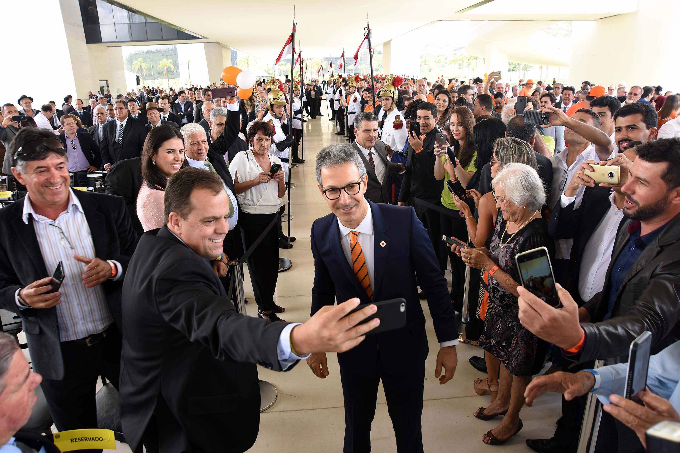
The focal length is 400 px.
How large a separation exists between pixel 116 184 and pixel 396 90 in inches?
409

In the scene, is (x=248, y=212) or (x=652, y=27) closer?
(x=248, y=212)

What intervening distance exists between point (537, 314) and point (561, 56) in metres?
37.5

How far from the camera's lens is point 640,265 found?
65.6 inches

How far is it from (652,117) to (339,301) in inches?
120

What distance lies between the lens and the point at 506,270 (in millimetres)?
2424

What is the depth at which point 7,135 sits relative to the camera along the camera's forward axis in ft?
22.9

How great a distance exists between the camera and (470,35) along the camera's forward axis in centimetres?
3309

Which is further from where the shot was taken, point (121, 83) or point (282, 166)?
point (121, 83)

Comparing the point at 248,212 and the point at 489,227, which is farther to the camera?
the point at 248,212

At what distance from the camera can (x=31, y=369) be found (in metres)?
2.44

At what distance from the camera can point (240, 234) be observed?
4.21 m

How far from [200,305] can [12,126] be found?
8262 mm

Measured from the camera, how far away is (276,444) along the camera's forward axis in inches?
107

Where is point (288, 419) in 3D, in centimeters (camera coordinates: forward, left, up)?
(294, 38, -142)

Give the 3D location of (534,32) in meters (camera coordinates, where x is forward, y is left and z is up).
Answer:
(28.86, -14.06, 14.07)

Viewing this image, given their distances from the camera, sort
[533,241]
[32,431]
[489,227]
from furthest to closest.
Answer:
[489,227] > [533,241] > [32,431]

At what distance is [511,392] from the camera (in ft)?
8.64

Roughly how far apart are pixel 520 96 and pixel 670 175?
12.3 ft

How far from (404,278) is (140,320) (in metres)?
1.18

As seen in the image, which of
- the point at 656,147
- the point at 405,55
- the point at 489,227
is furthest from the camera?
the point at 405,55

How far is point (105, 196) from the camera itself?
234cm

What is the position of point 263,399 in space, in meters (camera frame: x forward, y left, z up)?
(3.12, 0.60, -1.36)
